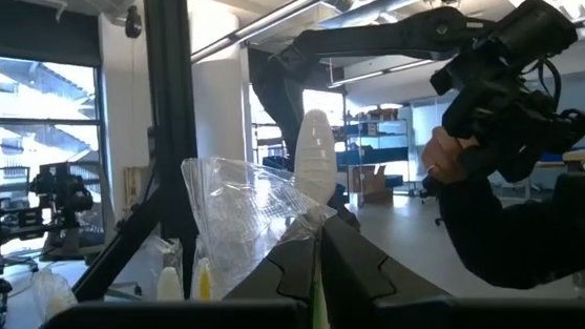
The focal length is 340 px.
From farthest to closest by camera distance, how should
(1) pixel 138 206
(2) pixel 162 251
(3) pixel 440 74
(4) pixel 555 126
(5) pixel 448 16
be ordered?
(3) pixel 440 74 > (5) pixel 448 16 > (4) pixel 555 126 > (1) pixel 138 206 > (2) pixel 162 251

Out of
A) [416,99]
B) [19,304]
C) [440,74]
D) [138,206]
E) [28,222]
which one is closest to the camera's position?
[138,206]

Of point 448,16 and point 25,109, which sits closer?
point 448,16

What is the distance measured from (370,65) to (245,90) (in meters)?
2.171

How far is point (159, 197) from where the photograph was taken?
0.332m

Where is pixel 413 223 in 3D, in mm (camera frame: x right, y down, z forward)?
(1542, 751, 4370)

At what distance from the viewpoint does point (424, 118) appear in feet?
17.800

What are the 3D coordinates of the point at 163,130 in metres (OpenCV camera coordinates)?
(-0.128, -0.033, 0.334)

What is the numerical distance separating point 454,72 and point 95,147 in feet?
14.916

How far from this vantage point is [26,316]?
7.973ft

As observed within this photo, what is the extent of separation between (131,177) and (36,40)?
1.891 metres

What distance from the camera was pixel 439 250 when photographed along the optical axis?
3.323 meters

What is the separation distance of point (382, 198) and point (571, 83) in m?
2.919

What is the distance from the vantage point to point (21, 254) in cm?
316.2

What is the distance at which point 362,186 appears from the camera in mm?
5337

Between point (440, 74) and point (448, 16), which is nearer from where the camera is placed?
point (448, 16)

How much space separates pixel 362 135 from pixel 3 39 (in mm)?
4716

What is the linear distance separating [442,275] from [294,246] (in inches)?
121.40

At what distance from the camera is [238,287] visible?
62 mm

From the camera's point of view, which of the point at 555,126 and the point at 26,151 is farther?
the point at 26,151

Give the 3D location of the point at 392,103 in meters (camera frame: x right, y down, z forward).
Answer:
(1.601, -0.979, 5.481)

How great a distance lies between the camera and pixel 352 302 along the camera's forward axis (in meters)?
0.069

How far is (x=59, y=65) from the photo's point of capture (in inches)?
155.42
